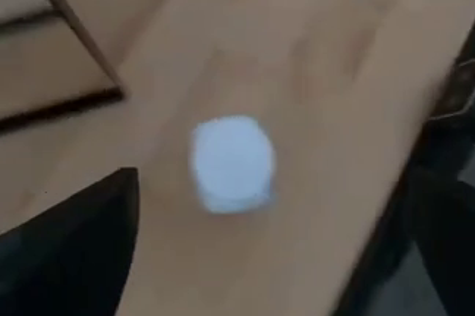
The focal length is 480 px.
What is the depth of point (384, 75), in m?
0.332
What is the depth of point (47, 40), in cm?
19.8
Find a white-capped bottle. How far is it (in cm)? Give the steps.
Location: (232, 164)
Opposite edges: (232, 116), (232, 212)
Size in pixels = 212 - 116 = 96 px
Physical size ~ 4.8 cm
Distance from the camera = focal length * physical size / size in pixels = 480 * 4.8 / 96 = 24.0 cm
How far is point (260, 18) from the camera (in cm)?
33.4
